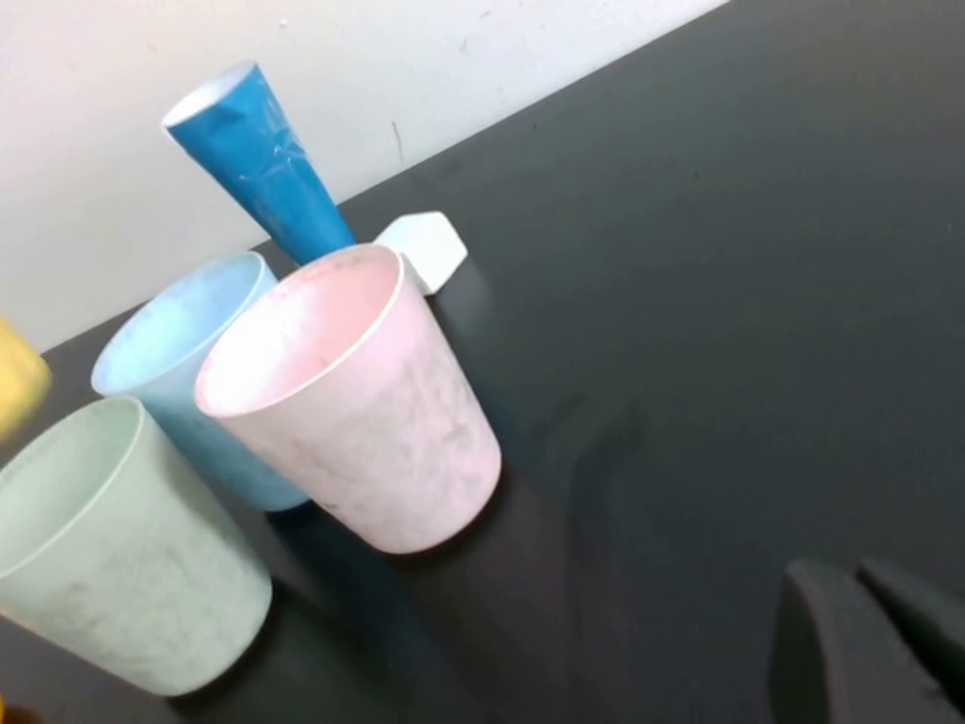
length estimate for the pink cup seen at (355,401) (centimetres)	9
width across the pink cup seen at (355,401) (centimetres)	6
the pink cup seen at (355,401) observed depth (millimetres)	223
